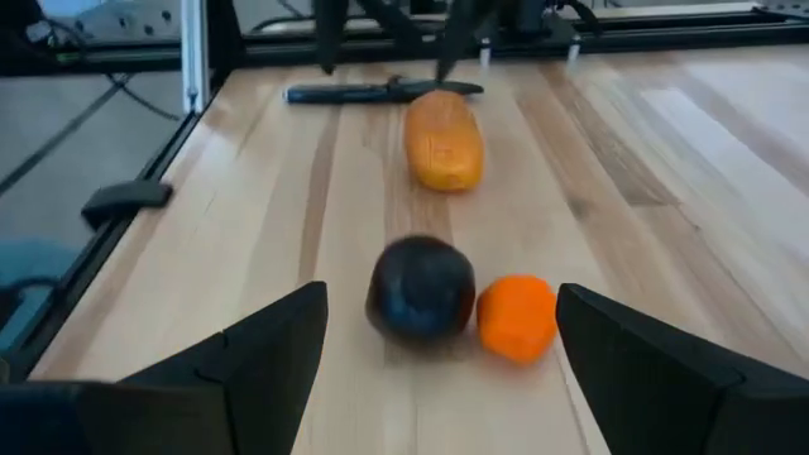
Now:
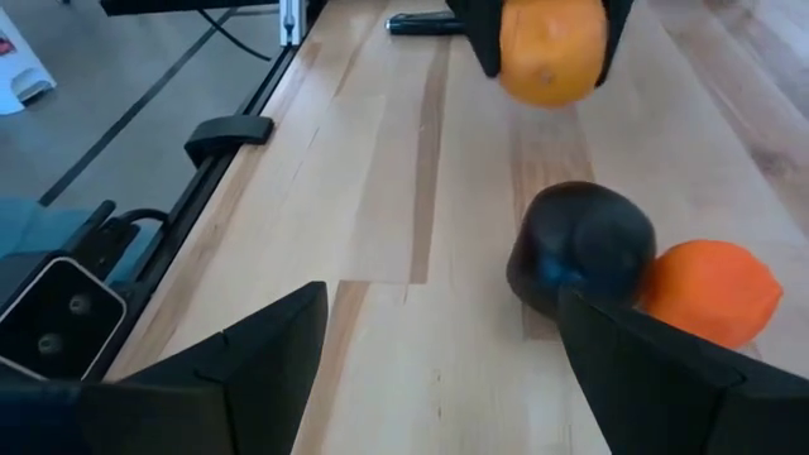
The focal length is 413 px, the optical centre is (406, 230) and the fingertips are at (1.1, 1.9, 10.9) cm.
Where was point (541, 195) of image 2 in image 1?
[388, 247]
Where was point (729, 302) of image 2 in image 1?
[525, 323]
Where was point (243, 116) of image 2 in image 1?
[143, 182]
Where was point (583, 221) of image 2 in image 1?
[415, 268]
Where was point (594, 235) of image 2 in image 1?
[424, 279]
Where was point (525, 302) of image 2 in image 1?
[381, 334]
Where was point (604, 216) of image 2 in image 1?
[432, 263]
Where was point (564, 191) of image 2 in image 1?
[404, 243]
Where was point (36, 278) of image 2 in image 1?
out of view
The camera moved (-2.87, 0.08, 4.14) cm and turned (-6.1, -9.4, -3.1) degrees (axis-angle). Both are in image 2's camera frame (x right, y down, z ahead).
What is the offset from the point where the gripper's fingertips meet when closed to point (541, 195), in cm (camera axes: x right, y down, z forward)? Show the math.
Match in image 1: (388, 247)
Lens distortion: small
With the camera's turn undone = (388, 247) rotated by (6.1, 9.4, 3.1) degrees = (456, 204)
Parallax in x = 456 − 541 = -85 px
Pixels from centre = 456 − 406 = 50 px
Depth = (focal length × move right − pixels from centre × move ahead) / parallax = (413 × (-2.87) − 50 × 4.14) / (-85) = (-1185.31 − 207) / (-85) = -1392.31 / (-85) = 16.4 cm
Right of the camera = (x − centre x) × depth / focal length = (541 − 406) × 16.4 / 413 = 5.4 cm
Down from the camera = (y − centre y) × depth / focal length = (195 − 230) × 16.4 / 413 = -1.4 cm
From the fingertips = (right, down, depth) − fingertips = (5.4, -1.4, 16.4) − (1.1, 1.9, 10.9) = (4.3, -3.3, 5.5) cm
Between the fingers? no
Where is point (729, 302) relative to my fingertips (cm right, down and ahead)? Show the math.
Match in image 1: (525, 323)
Lens distortion: small
With the camera's turn undone = (525, 323) rotated by (6.1, 9.4, 3.1) degrees = (595, 290)
Parallax in x = 595 − 729 = -134 px
Pixels from centre = 595 − 406 = 189 px
Depth = (focal length × move right − pixels from centre × move ahead) / parallax = (413 × (-2.87) − 189 × 4.14) / (-134) = (-1185.31 − 782.46) / (-134) = -1967.77 / (-134) = 14.7 cm
Right of the camera ≈ 11.7 cm
Down from the camera ≈ 2.6 cm
From the fingertips = (right, down, depth) − fingertips = (11.7, 2.6, 14.7) − (1.1, 1.9, 10.9) = (10.6, 0.7, 3.8) cm
Between the fingers? no
